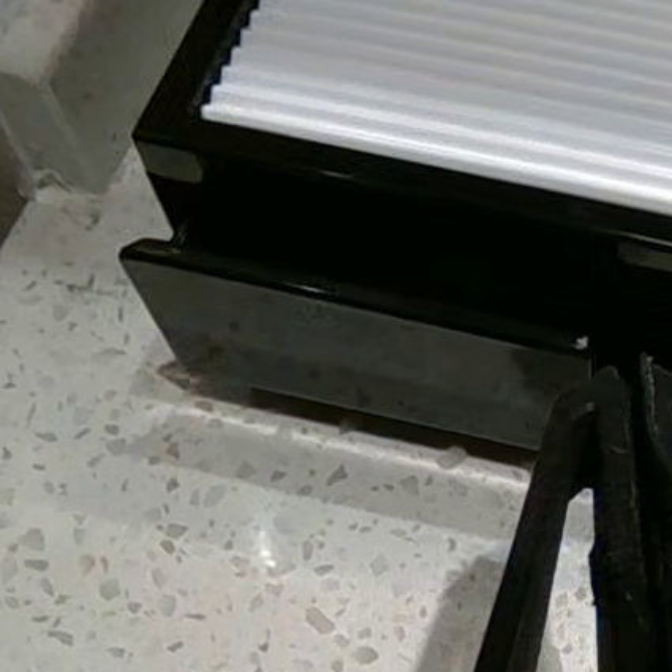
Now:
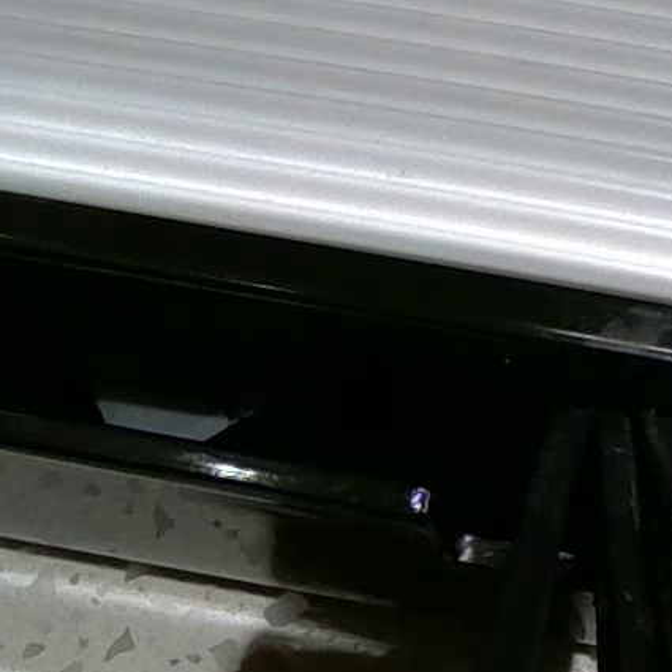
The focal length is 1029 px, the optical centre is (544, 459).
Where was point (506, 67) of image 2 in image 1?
[640, 88]
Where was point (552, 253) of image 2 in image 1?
[670, 199]
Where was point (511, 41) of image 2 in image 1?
[643, 72]
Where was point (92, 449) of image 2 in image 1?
[384, 305]
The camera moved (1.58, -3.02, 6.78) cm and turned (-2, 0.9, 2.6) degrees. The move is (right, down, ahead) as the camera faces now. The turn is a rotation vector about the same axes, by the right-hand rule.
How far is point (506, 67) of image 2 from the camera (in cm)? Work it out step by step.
Match in image 1: (640, 88)
Lens distortion: small
Corrected for the turn = (640, 88) rotated by (2, -0.9, -2.6) degrees = (607, 44)
Shift in x = 607 - 506 = 101 px
Pixels from centre = 607 - 544 = 63 px
Depth = (focal length · move right - pixels from centre · move ahead) / shift = (1029 · 1.58 - 63 · 6.78) / 101 = (1625.82 - 427.14) / 101 = 1198.68 / 101 = 11.9 cm
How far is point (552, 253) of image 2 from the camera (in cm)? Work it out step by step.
Match in image 1: (670, 199)
Lens distortion: small
Corrected for the turn = (670, 199) rotated by (2, -0.9, -2.6) degrees = (642, 156)
Shift in y = 156 - 253 = -97 px
Pixels from centre = 156 - 459 = -303 px
Depth = (focal length · move down - pixels from centre · move ahead) / shift = (1029 · (-3.02) - (-303) · 6.78) / (-97) = (-3107.58 - (-2054.34)) / (-97) = -1053.24 / (-97) = 10.9 cm
